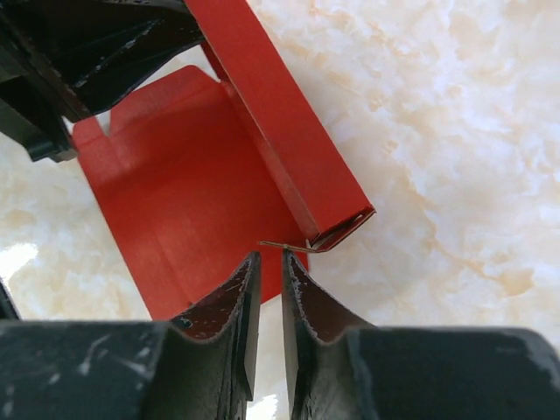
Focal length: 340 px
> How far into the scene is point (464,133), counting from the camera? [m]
It's roughly 0.208 m from the lens.
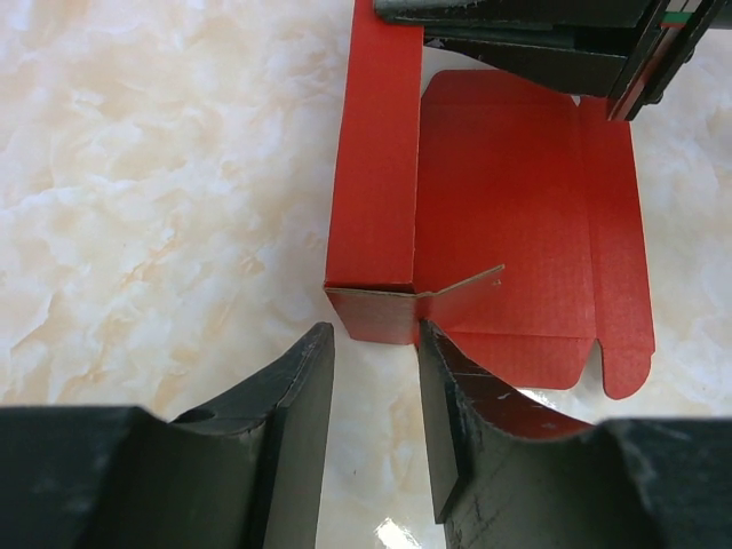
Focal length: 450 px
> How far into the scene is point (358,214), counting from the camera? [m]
It's roughly 0.128 m from the lens.
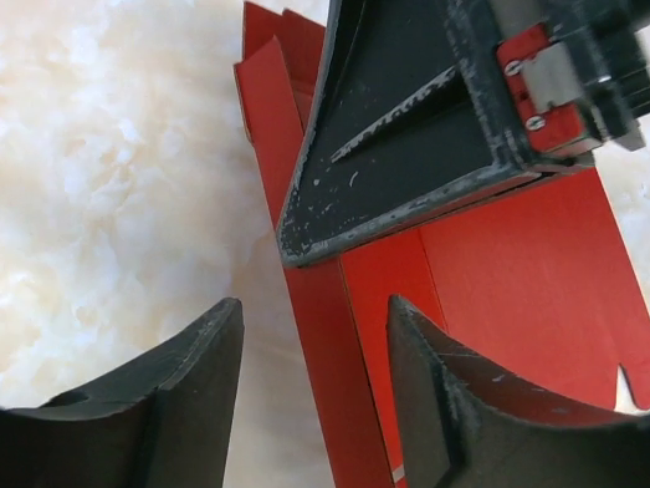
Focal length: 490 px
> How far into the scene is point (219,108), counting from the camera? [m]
It's roughly 0.248 m from the lens.
